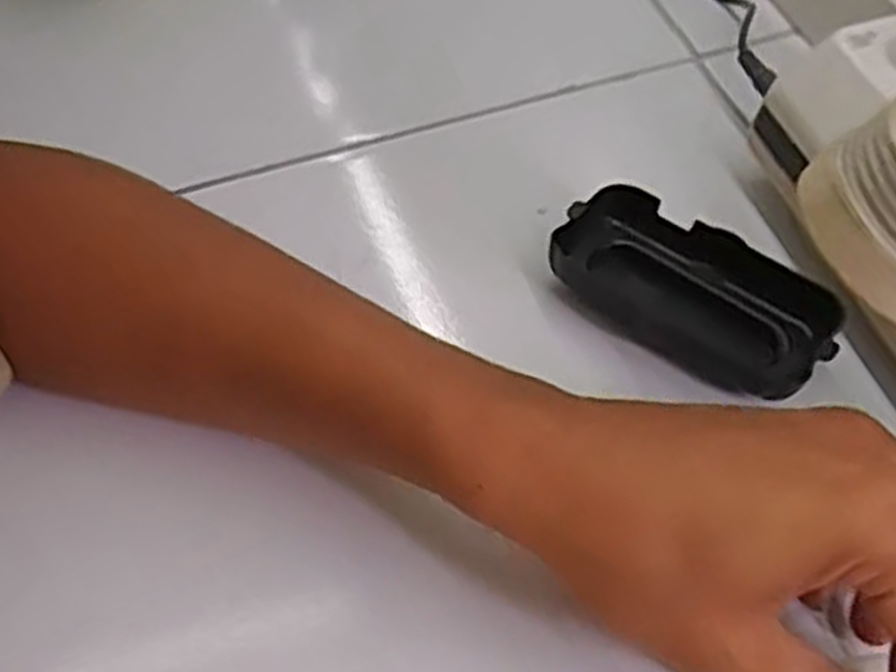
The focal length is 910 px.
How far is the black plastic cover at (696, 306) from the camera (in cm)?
37.0
